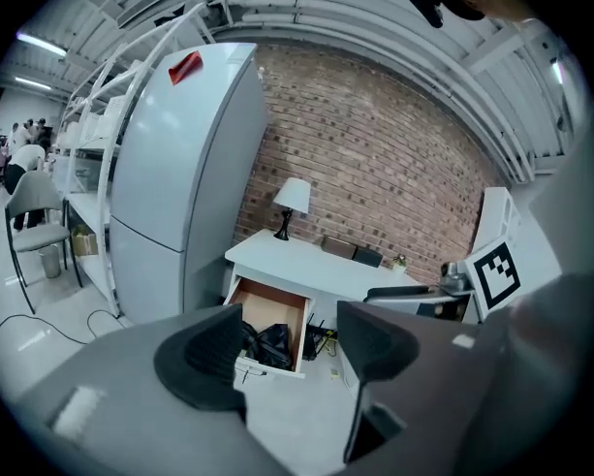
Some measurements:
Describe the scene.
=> A gripper reaches into an indoor workspace with a white desk, its drawer pulled out with dark items inside. A tall pale fridge-like unit and white shelving stand to the left, and a patterned black-and-white marker is on the right. A few people are visible in the far left background.
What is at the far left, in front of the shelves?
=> A chair
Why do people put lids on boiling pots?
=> A lid traps heat and steam, so the water boils faster and uses less energy.
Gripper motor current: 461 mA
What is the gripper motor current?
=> 461 mA
Identify whichever of the point at pixel <267, 344> and the point at pixel <276, 307> lies farther from the camera.
=> The point at pixel <276, 307>.
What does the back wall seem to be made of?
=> Brick
